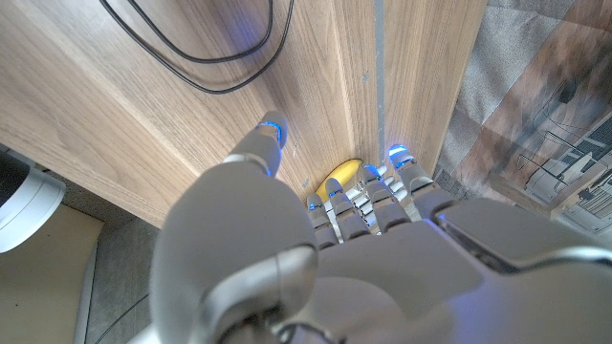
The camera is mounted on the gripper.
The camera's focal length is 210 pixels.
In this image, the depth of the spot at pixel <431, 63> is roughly 0.448 m.
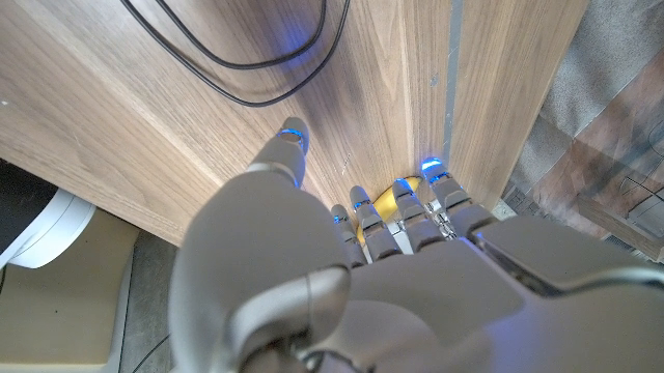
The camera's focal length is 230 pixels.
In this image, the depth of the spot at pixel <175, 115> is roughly 0.227 m.
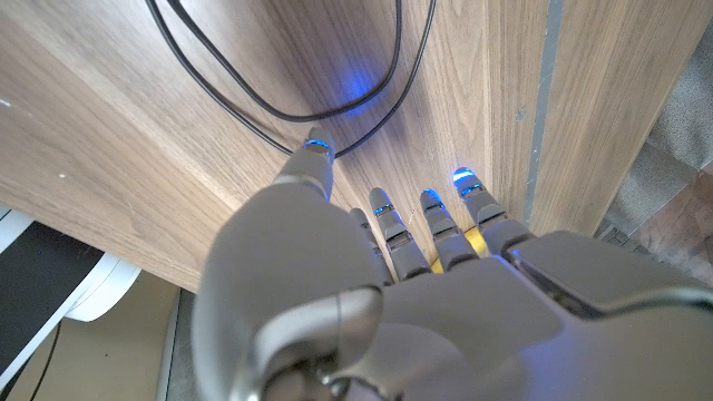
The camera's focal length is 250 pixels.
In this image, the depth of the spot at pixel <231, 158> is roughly 0.210 m.
